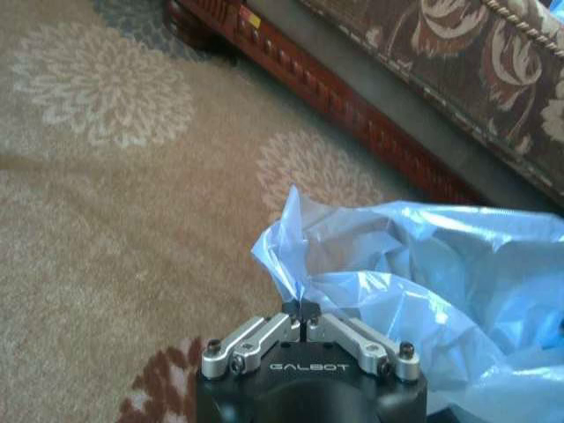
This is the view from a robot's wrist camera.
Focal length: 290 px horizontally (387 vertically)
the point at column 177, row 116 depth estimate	0.64m
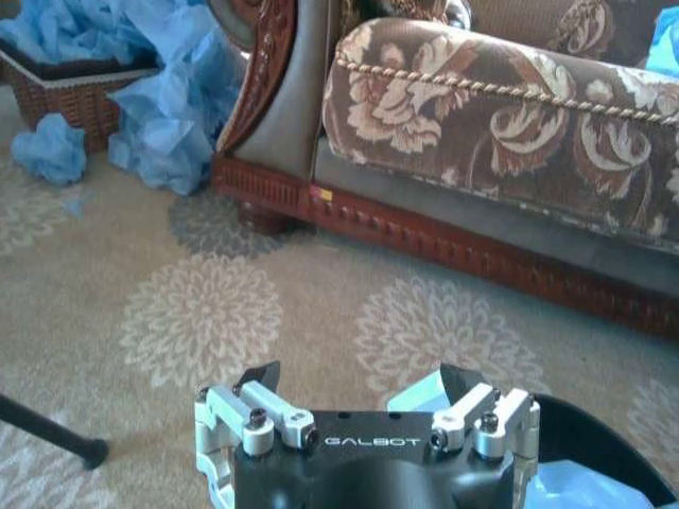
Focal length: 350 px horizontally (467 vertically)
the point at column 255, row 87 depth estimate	0.79m
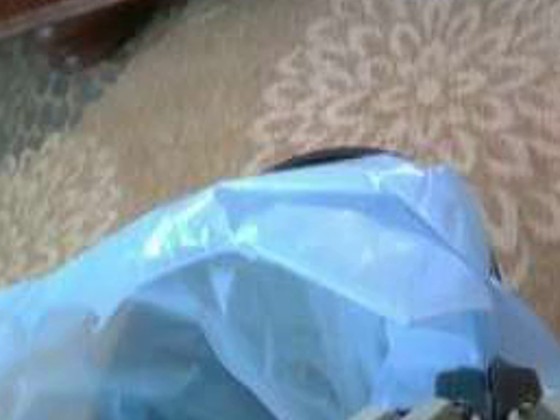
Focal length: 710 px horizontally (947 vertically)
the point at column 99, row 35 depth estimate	1.11m
